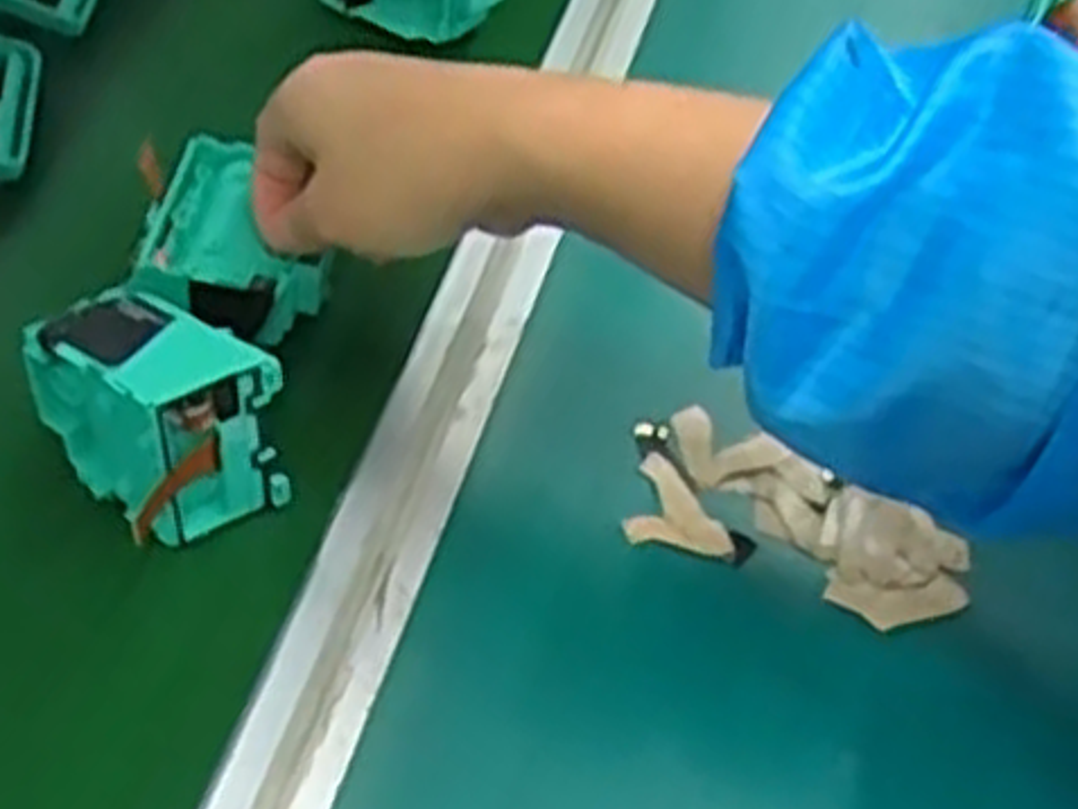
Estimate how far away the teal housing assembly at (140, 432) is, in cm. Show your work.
Endpoints: (28, 385), (282, 385)
True size ≈ 8.4 cm
Size in the image = 282 - 28 = 254 px
Focal length ≈ 1490 px
Distance from the camera = focal length · true size / size in the image = 1490 · 8.4 / 254 = 49.3 cm
